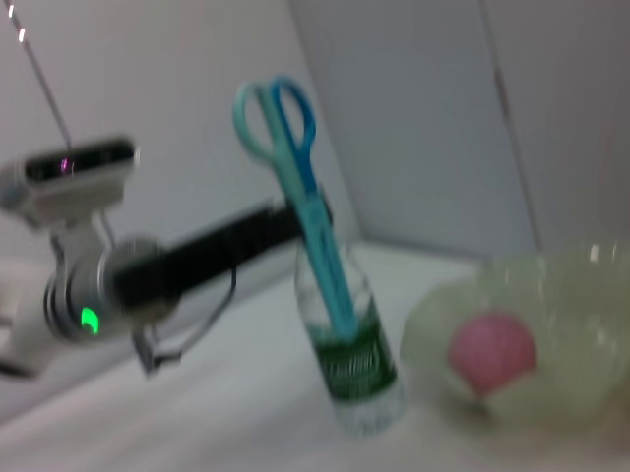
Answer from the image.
From the surface at 599,146 to the surface at 163,176 it is 56.1cm.
Taking depth into account, the surface at 233,390 and the surface at 169,209 are 32.5cm apart.
Of the surface at 599,146 and the surface at 398,20, the one farther from the camera is the surface at 398,20.
